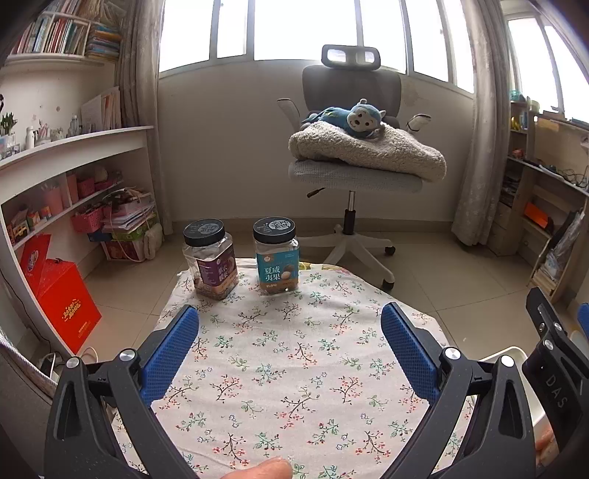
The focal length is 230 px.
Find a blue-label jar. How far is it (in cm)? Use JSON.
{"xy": [277, 256], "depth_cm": 48.0}
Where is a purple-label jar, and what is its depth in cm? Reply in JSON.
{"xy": [210, 260], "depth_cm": 45.5}
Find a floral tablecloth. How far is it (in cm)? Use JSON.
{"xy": [280, 368], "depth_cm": 35.5}
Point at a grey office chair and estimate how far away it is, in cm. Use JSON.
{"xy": [356, 175], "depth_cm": 67.7}
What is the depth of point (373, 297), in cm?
55.2
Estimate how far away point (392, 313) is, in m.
0.10
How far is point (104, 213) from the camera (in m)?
0.95
